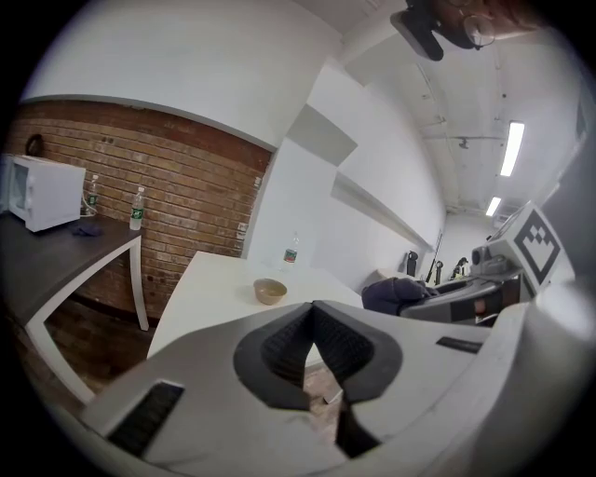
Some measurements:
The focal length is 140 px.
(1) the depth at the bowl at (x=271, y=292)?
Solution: Approx. 0.457 metres
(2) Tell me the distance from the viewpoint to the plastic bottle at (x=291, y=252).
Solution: Approx. 0.693 metres
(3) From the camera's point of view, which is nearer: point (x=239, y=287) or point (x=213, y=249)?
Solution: Point (x=239, y=287)
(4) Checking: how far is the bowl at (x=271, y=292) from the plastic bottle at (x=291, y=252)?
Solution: Approx. 0.264 metres
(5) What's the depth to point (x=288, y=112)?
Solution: Approx. 0.663 metres
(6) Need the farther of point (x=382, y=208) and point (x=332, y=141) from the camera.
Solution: Point (x=382, y=208)
